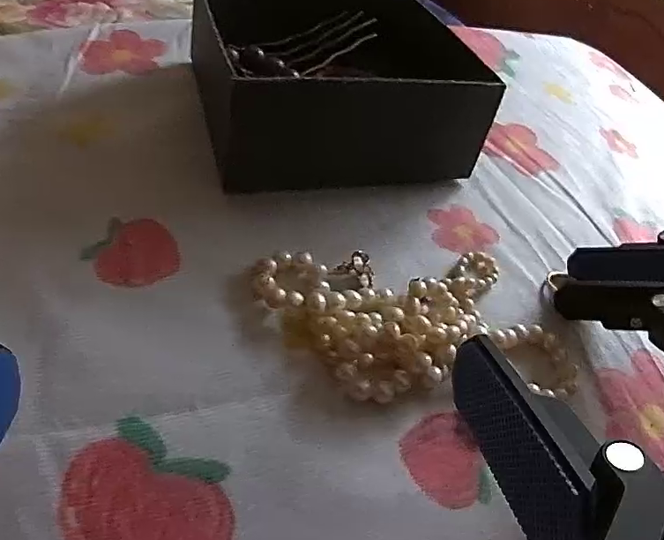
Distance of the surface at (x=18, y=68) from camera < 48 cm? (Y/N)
Y
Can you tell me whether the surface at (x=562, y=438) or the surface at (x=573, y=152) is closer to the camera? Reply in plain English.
Of the surface at (x=562, y=438) and the surface at (x=573, y=152), the lower depth value goes to the surface at (x=562, y=438).
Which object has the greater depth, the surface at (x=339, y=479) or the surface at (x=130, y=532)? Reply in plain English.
For the surface at (x=339, y=479) versus the surface at (x=130, y=532), the deeper object is the surface at (x=339, y=479).
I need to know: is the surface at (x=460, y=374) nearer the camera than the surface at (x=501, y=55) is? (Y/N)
Y
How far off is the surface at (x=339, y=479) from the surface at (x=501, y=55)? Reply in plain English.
distance from the surface at (x=501, y=55) to the surface at (x=339, y=479) is roughly 36.5 cm
